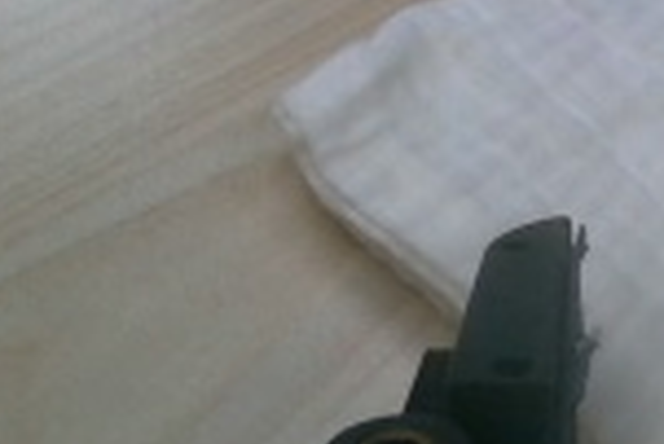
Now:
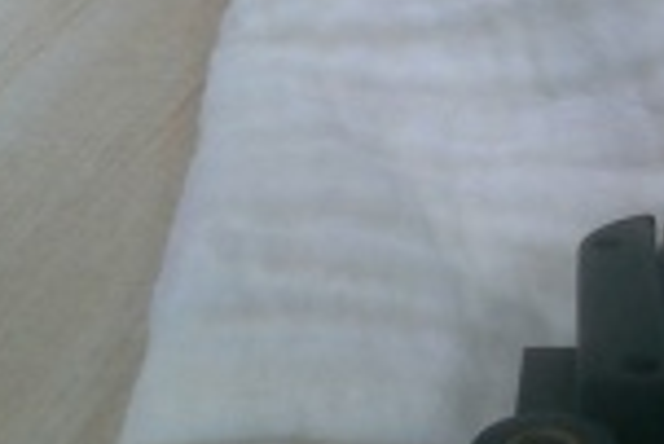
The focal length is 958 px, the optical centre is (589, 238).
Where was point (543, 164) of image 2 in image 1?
out of view
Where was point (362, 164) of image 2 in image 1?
out of view
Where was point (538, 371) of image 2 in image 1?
on the gripper
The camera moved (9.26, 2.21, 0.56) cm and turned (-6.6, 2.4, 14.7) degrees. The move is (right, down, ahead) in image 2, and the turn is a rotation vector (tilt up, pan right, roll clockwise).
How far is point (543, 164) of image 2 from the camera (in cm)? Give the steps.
In image 1: out of view, so can't triangulate
Depth ≈ 11.6 cm
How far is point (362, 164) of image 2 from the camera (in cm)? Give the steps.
In image 1: out of view, so can't triangulate
Depth ≈ 11.3 cm
